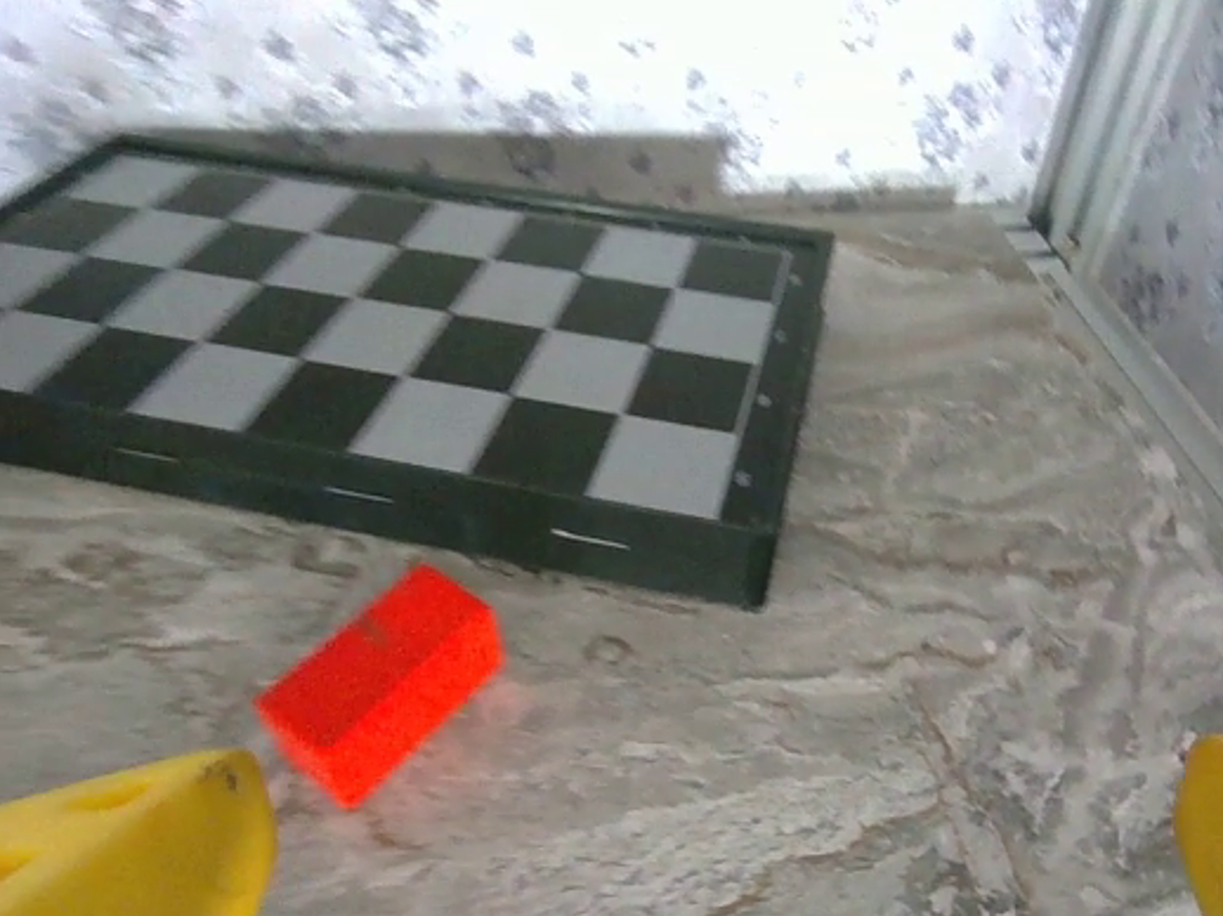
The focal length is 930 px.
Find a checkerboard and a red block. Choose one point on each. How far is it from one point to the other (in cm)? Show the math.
Checkerboard: pixel (541, 381), depth ≈ 32.7 cm
Red block: pixel (395, 674), depth ≈ 25.0 cm
Gap across the image ≈ 8.8 cm
Depth gap = 32.7 − 25.0 = 7.7 cm
Straight-line distance = √(gap across the image² + depth gap²) = √(8.8² + 7.7²) = 11.7 cm
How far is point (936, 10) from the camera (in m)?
0.482
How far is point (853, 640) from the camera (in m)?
0.301
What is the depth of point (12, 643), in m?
0.283
